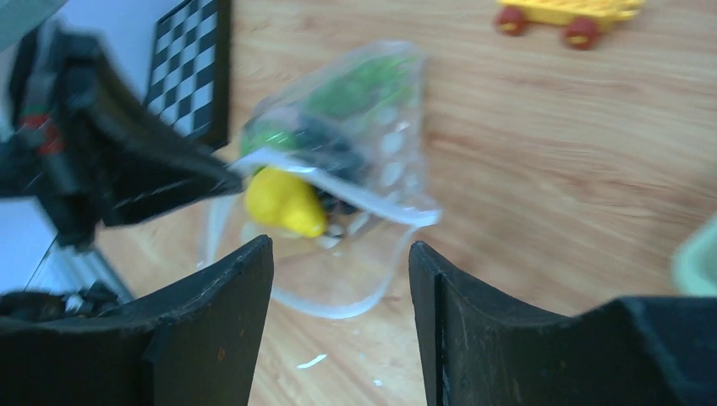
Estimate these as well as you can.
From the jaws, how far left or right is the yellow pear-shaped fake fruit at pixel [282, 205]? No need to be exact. 6 cm left
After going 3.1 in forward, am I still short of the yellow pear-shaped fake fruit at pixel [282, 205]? Yes
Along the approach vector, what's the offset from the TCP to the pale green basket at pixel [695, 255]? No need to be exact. About 1 cm
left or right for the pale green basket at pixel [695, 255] Right
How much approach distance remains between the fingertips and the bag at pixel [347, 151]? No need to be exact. About 20 cm
